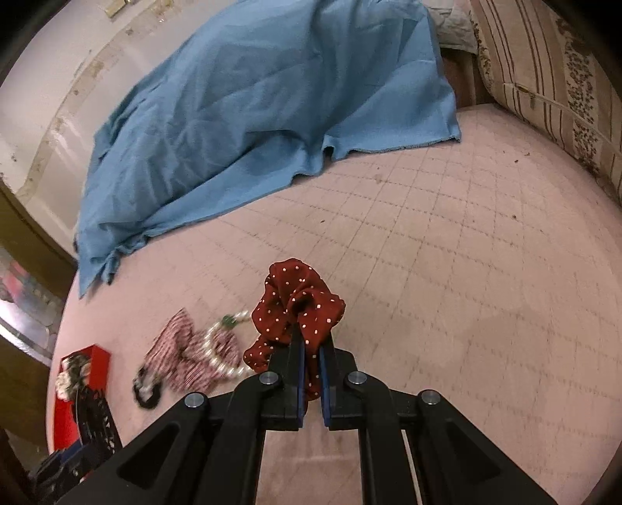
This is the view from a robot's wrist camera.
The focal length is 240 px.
Find out if the surface at (241, 406) is farther than 6.2 inches from the camera
(Y/N) Answer: N
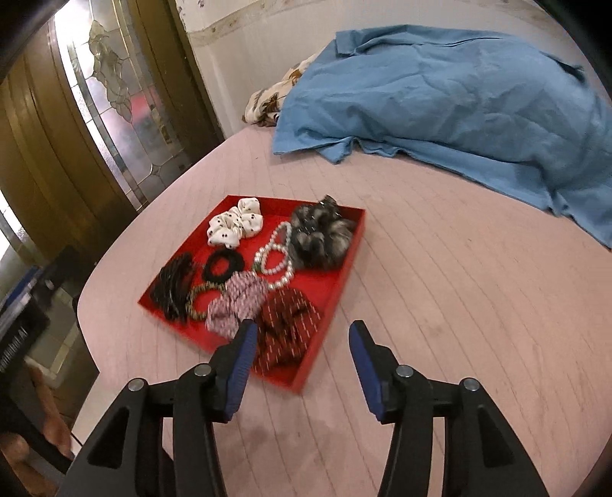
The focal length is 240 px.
Find out if the surface at (249, 356) is farther than 1.8 inches from the camera
(Y/N) Answer: Y
